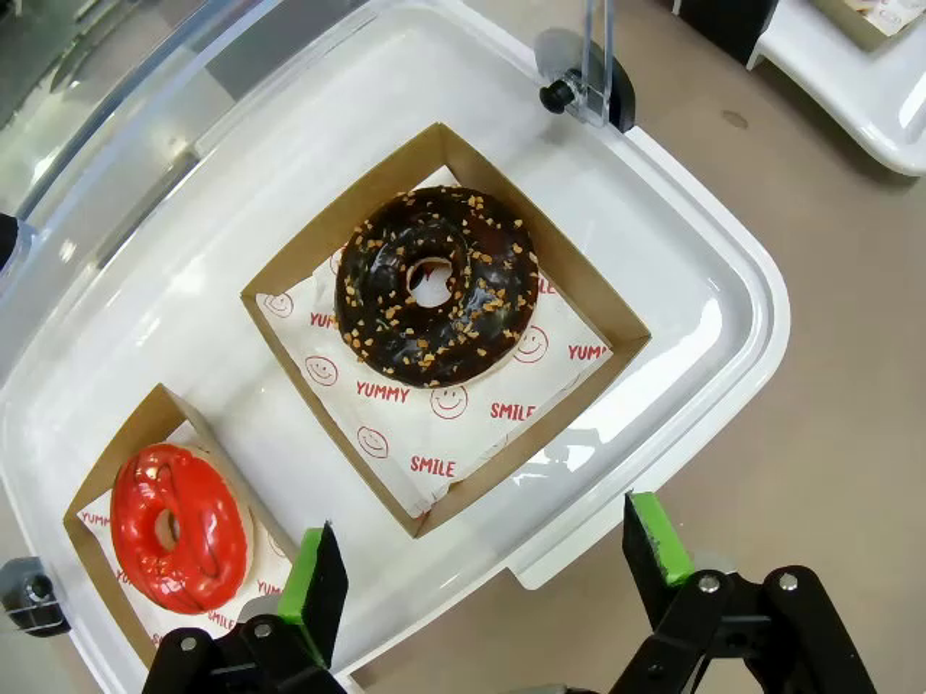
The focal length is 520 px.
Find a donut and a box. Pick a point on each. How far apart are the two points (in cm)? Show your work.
Donut: pixel (420, 346), depth ≈ 21.2 cm
Box: pixel (436, 148), depth ≈ 24.3 cm
Difference in the image plane ≈ 9.8 cm
Depth difference = 24.3 - 21.2 = 3.1 cm
Total distance = √(difference in the image plane² + depth difference²) = √(9.8² + 3.1²) = 10.3 cm
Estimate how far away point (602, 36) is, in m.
0.17
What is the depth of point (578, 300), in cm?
23.6
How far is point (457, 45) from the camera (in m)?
0.27
